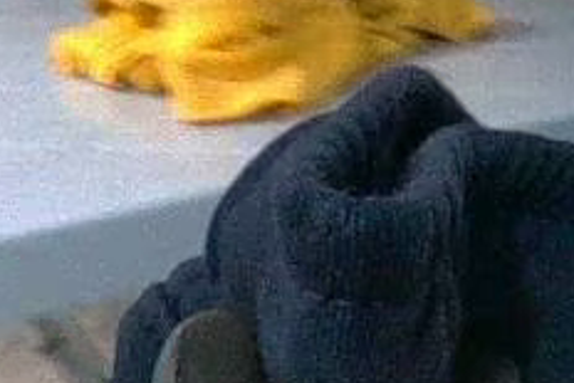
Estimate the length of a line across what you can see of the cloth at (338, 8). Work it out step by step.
True size ≈ 25.8 cm
Edge pixels: (95, 8), (486, 8)
Size in the image = 486 − 95 = 391 px
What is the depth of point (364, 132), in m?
0.083
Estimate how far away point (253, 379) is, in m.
0.075
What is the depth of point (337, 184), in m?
0.078
